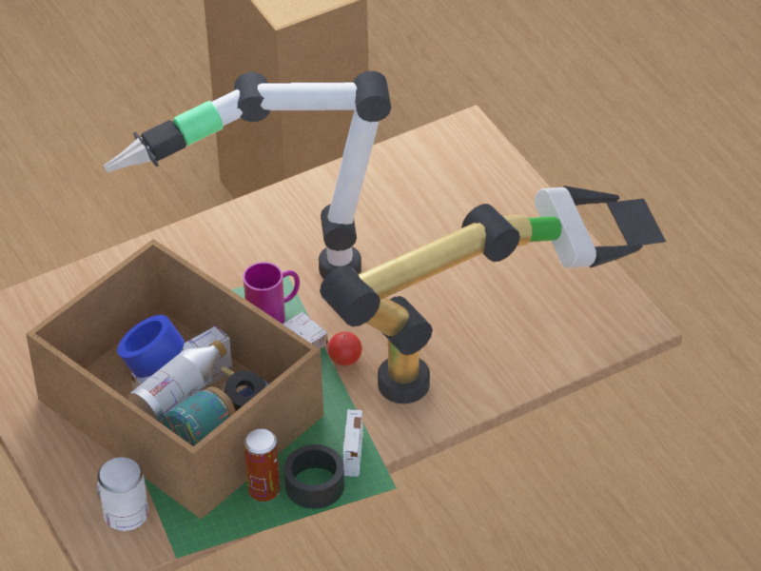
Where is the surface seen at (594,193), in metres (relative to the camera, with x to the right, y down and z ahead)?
(0.381, -0.164, 4.025)

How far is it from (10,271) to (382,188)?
1499 mm

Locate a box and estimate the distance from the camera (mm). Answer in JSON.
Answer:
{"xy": [353, 443], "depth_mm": 3770}

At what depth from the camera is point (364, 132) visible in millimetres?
3872

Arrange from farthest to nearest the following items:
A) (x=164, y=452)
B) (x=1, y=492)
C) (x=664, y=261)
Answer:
(x=664, y=261) → (x=1, y=492) → (x=164, y=452)

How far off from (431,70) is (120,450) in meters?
2.383

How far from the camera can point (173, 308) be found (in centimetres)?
403.8

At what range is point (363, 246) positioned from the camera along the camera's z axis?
4.182m

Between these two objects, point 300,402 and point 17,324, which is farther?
point 17,324

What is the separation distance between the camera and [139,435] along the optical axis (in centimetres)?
372.6

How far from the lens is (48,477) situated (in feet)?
12.511

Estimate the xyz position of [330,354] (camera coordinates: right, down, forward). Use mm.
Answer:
(-87, 121, 3953)

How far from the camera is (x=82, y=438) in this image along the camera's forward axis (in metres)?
3.872

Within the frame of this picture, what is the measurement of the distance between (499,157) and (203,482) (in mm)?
1009

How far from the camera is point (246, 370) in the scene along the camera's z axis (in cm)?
382.9

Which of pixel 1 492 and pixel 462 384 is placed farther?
pixel 1 492

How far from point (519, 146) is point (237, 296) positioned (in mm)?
2024

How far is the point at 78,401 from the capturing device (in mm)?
3818
